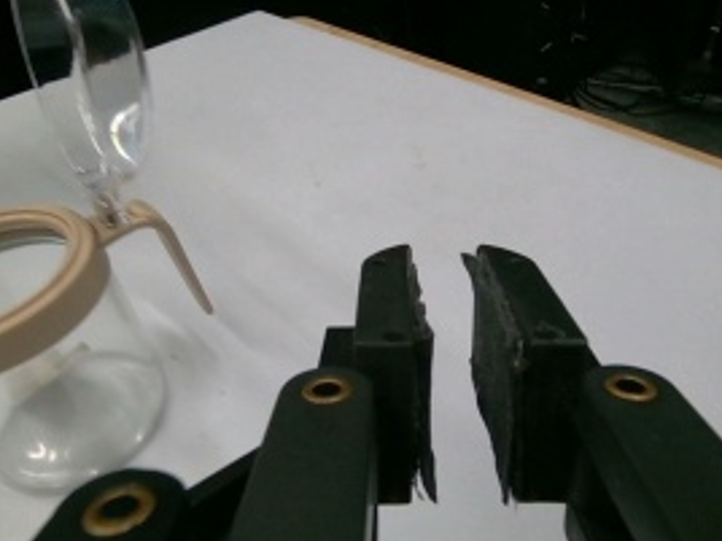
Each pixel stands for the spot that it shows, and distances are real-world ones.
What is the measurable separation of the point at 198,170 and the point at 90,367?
225 millimetres

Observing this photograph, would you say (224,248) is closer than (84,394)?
No

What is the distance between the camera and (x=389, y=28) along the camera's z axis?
1.546 m

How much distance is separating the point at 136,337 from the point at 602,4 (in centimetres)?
193.6

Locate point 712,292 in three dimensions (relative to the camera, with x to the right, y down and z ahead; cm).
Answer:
(18.1, 1.1, 29.0)

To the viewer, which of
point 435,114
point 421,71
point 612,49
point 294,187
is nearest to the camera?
point 294,187

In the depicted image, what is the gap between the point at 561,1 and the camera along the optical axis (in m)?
1.647

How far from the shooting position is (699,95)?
5.773 feet

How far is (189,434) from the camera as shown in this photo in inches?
10.45

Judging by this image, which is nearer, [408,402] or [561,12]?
[408,402]

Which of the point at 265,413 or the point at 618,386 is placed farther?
the point at 265,413

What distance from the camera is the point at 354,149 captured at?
1.392 ft

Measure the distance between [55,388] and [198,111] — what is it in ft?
1.064

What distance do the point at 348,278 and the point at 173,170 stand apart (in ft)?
0.584

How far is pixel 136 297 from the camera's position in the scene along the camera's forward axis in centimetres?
33.3

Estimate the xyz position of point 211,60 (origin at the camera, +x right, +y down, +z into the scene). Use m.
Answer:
(-0.142, -0.202, 0.563)

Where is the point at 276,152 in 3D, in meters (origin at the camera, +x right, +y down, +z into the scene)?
(-0.061, -0.087, 0.430)

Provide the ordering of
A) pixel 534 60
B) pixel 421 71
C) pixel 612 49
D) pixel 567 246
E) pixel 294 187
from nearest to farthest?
1. pixel 567 246
2. pixel 294 187
3. pixel 421 71
4. pixel 534 60
5. pixel 612 49

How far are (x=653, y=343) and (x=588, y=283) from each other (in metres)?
0.046

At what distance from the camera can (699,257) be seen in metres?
0.309

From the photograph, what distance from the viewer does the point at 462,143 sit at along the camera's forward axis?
415 millimetres

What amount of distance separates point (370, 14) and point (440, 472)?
57.31 inches

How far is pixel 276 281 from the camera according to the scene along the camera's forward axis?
0.331 metres
